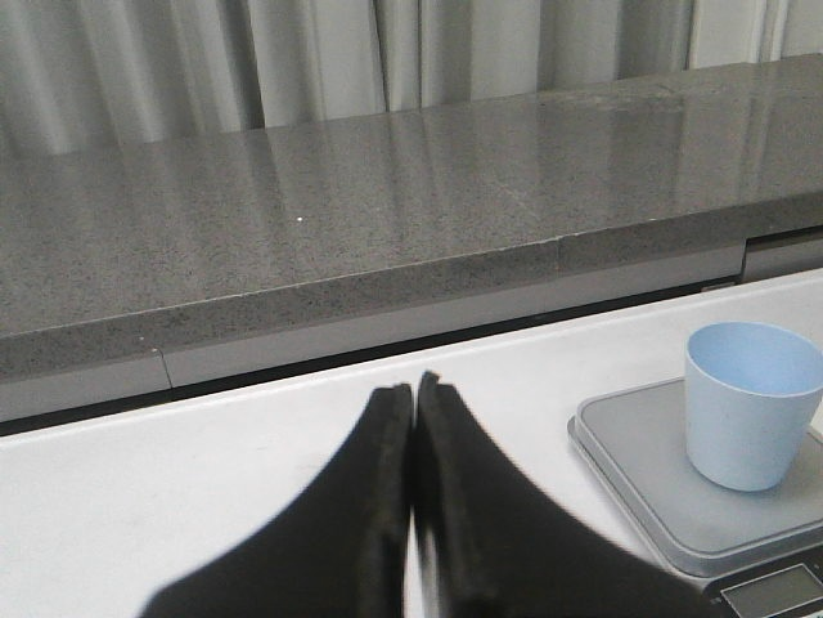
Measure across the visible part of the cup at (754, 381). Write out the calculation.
Real size ≈ 10.0 cm
Opposite edges: (754, 322), (754, 489)
Apparent size = 489 − 322 = 167 px
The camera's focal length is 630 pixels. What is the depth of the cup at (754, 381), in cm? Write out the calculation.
Distance = focal length × real size ÷ apparent size = 630 × 10.0 ÷ 167 = 37.7 cm
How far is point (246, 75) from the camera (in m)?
1.064
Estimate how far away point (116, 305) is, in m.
0.542
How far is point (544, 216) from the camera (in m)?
0.637
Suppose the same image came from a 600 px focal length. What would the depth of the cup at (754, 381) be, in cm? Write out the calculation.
Distance = focal length × real size ÷ apparent size = 600 × 10.0 ÷ 167 = 35.9 cm
